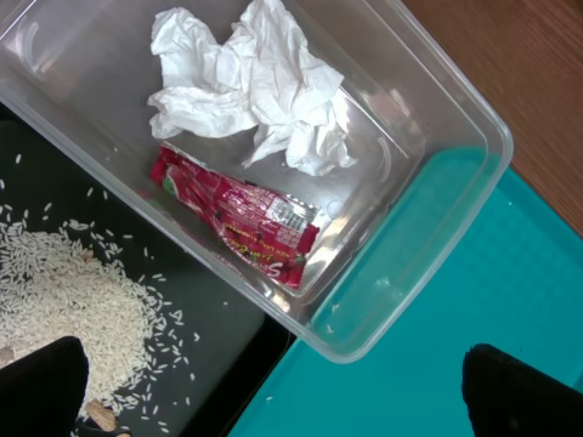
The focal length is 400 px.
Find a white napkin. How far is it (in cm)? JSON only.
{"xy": [249, 83], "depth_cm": 26.1}
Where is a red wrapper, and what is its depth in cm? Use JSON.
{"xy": [255, 216], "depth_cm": 30.3}
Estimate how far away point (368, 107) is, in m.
0.33
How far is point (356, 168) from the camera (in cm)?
33.3
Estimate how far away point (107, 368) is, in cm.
30.0
